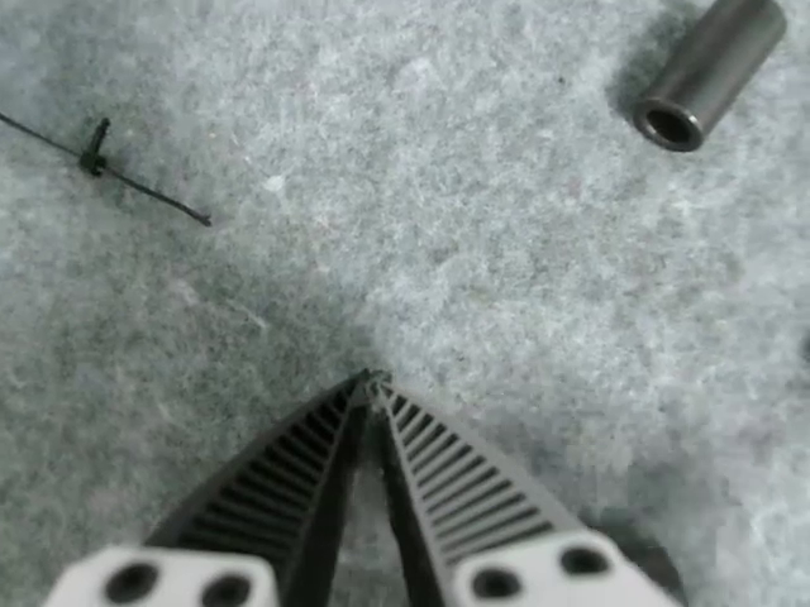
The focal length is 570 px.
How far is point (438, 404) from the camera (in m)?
0.132
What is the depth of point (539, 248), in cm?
13.2
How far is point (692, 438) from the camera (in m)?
0.128
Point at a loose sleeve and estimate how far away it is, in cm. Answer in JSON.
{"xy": [709, 71], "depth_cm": 12.1}
